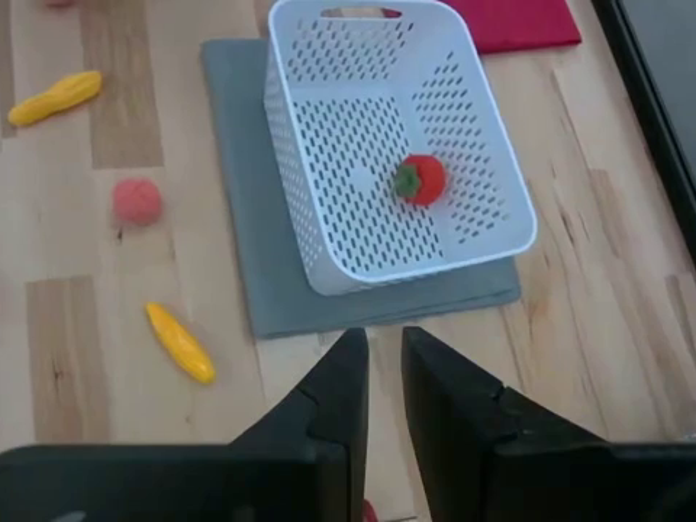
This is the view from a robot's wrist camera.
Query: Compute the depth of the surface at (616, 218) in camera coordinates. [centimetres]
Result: 46.4
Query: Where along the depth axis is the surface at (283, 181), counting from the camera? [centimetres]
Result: 34.2
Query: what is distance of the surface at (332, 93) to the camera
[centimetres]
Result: 39.0
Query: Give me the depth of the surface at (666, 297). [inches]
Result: 17.9
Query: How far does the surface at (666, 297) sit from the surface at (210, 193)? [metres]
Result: 0.431
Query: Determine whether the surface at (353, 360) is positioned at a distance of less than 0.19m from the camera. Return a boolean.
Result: True
